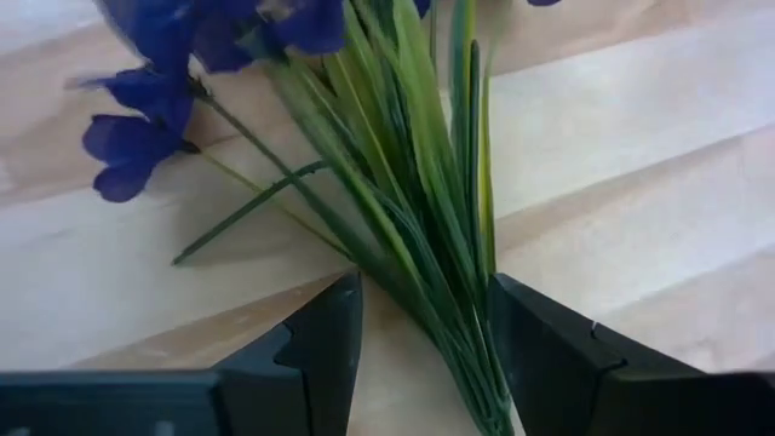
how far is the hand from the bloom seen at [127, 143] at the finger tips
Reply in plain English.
Measured from the fingertips, the bloom seen at [127, 143] is 8.6 cm away.

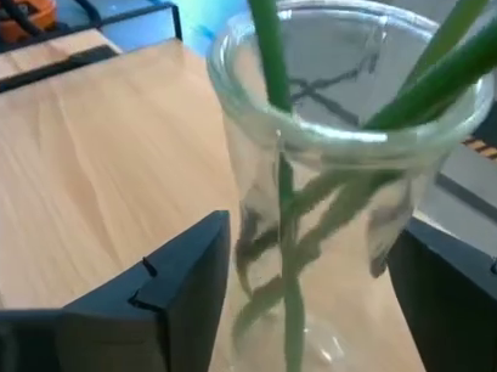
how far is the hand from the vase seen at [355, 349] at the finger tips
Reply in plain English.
Measured from the fingertips, the vase seen at [355, 349] is 8.8 cm away.

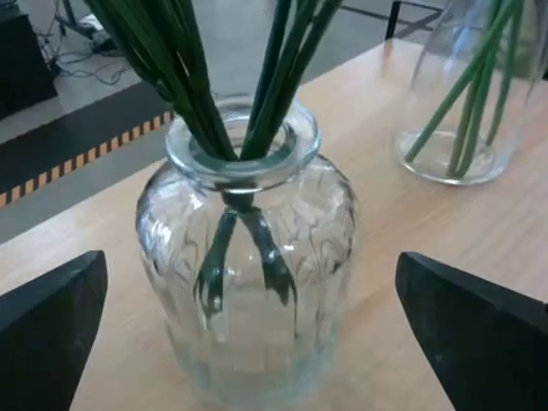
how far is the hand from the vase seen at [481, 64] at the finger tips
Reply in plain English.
Measured from the fingertips, the vase seen at [481, 64] is 14.5 cm away.

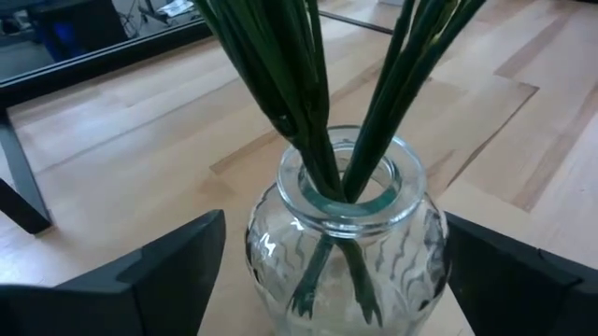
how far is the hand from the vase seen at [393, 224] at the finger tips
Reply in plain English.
Measured from the fingertips, the vase seen at [393, 224] is 4.5 cm away.

